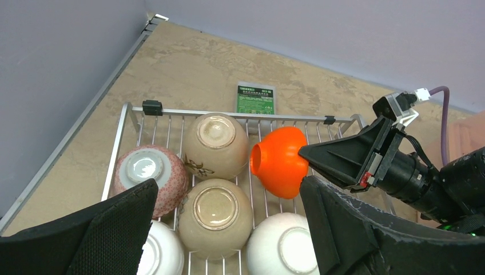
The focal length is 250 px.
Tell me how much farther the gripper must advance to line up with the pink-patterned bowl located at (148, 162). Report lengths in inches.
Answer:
4.9in.
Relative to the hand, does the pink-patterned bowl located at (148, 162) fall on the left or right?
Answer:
Left.
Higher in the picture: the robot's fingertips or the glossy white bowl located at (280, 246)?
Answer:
The robot's fingertips.
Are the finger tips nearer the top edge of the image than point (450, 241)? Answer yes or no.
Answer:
Yes.
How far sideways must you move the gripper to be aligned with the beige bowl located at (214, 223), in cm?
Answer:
Left by 3.2cm.
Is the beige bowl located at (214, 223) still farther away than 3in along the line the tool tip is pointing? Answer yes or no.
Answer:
No.
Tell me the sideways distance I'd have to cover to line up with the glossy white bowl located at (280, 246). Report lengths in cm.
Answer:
Right by 5.0cm.
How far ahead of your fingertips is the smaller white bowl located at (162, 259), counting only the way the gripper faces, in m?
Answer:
0.011m.
